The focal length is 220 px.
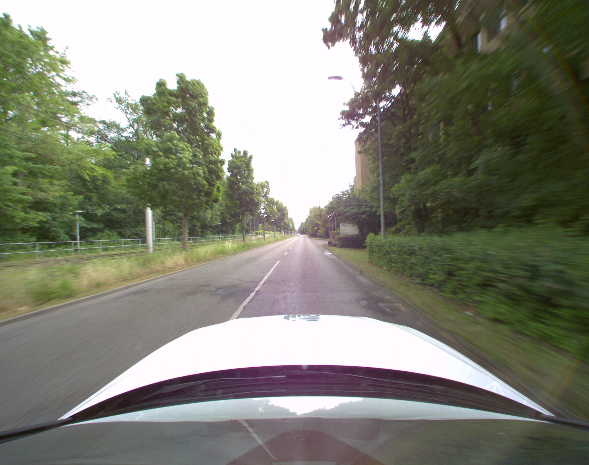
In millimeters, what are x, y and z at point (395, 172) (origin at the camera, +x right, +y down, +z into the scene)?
(3607, -2160, 8224)

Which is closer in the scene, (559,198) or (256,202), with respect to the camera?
(559,198)

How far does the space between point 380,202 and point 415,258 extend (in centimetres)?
392

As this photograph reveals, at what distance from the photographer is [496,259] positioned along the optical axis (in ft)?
11.1

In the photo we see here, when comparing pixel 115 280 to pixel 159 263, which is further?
pixel 159 263

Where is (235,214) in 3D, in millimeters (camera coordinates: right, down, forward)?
(-7048, -1808, 24746)

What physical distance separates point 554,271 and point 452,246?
6.37 feet

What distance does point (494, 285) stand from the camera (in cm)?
330

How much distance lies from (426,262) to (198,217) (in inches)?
1601

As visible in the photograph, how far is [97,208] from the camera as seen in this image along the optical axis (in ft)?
75.8

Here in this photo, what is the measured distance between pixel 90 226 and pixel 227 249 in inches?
699

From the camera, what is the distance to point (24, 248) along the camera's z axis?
17223 millimetres

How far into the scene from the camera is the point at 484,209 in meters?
5.36

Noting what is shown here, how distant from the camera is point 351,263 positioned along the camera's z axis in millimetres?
10275

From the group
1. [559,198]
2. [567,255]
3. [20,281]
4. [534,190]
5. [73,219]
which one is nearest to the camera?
[567,255]

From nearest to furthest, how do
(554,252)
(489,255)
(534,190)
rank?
(554,252) → (489,255) → (534,190)

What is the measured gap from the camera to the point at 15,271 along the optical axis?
5319mm

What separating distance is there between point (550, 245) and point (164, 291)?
7637 millimetres

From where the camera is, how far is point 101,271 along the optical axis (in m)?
7.04

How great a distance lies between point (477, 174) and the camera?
19.0 feet

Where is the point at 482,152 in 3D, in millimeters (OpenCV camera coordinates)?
(3564, -1518, 4282)

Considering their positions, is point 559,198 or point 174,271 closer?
point 559,198

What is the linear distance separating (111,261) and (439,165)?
11349 millimetres
